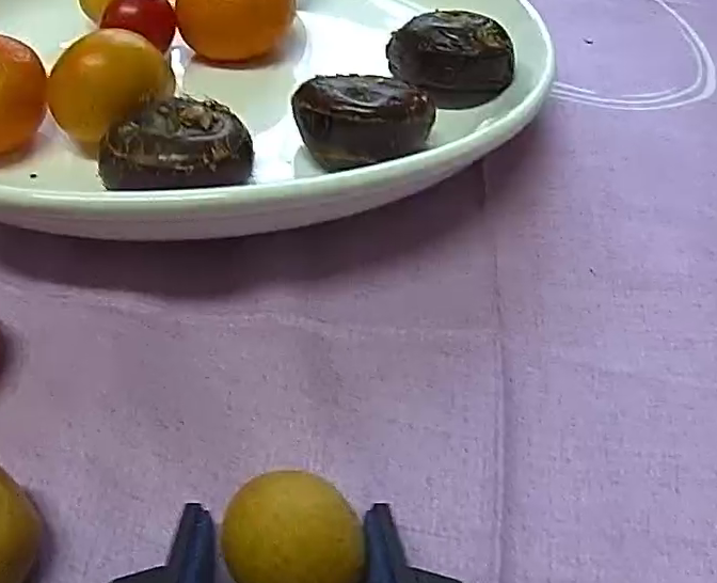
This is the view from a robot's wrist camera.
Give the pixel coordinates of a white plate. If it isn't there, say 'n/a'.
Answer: x=393, y=187
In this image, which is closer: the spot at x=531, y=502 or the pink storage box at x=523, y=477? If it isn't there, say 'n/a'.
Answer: n/a
